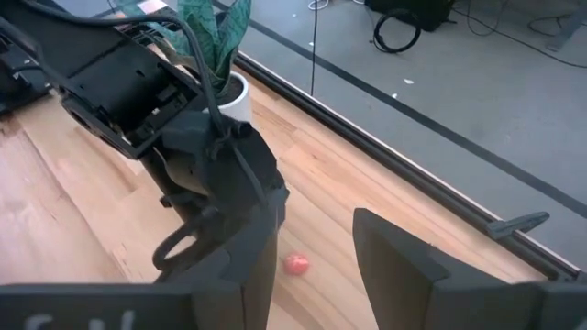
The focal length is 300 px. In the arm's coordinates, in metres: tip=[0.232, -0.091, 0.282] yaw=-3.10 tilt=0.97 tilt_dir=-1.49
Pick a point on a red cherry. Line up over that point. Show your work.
Red cherry: at (296, 264)
Where the gripper would land: (313, 327)
Error right in the image ≈ -0.019 m
Error up in the image ≈ 0.072 m
Image right, in the arm's axes = (cos(yaw), sin(yaw)) = (cos(-3.10), sin(-3.10)) = (-0.999, -0.042)
Image up, in the arm's axes = (-sin(yaw), cos(yaw)) = (0.042, -0.999)
Move = error right * image right + error up * image up = -0.019 * (-0.999, -0.042) + 0.072 * (0.042, -0.999) = (0.022, -0.071) m
Goal = tip + move = (0.232, -0.091) + (0.022, -0.071) = (0.254, -0.162) m
Distance to move = sqrt(0.022^2 + (-0.071)^2) = 0.074 m
Lined up to begin with (within 0.02 m)? 0.074 >= 0.02, so no
